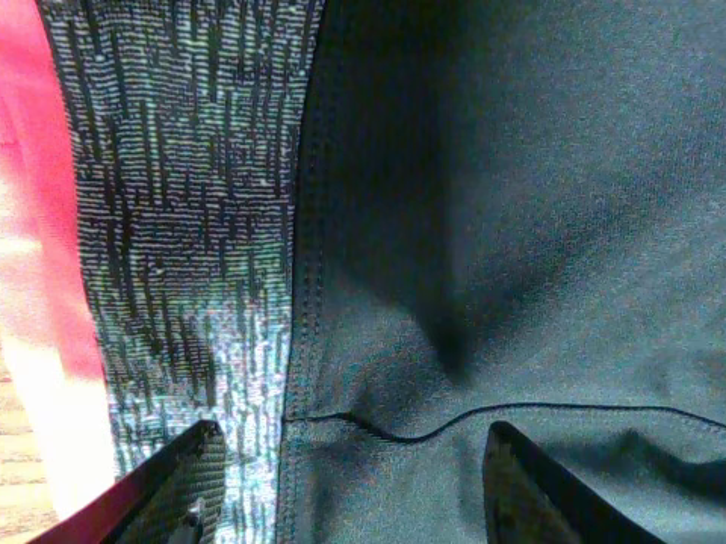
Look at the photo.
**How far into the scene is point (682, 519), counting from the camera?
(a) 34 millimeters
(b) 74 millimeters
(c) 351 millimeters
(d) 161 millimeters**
d

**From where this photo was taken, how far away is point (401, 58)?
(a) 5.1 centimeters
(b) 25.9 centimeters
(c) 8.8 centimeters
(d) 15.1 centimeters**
c

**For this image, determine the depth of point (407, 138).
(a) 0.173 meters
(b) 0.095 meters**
b

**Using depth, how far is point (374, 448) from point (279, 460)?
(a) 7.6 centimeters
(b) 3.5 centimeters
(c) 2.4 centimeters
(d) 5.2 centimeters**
c

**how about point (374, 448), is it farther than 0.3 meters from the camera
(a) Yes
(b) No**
b

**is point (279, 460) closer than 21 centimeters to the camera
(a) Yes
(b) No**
a

